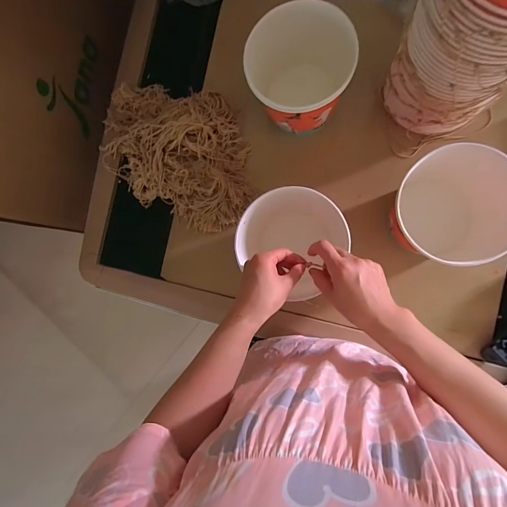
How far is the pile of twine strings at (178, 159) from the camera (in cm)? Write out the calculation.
Edges: (100, 151), (249, 151)
Physical size ≈ 27.7 cm
Apparent size = 249 − 100 = 149 px
Focal length ≈ 320 px
Depth = focal length × physical size / apparent size = 320 × 27.7 / 149 = 59.5 cm
